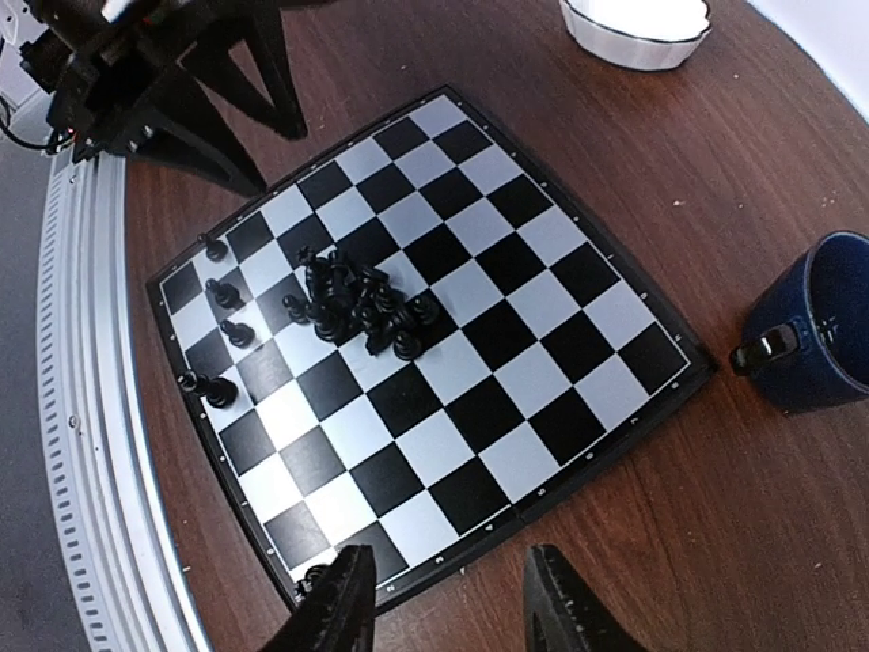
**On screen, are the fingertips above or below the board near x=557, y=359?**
Below

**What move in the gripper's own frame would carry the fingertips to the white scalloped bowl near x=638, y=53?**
Right 15.6 centimetres, then up 16.3 centimetres, then forward 30.4 centimetres

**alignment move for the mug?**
Right 17.4 centimetres, then up 0.3 centimetres

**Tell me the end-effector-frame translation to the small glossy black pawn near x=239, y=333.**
Left 12.8 centimetres, then down 2.7 centimetres, then forward 18.0 centimetres

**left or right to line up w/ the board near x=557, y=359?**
Right

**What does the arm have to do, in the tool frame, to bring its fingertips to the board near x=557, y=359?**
Right 6.1 centimetres, then down 3.1 centimetres, then forward 15.6 centimetres

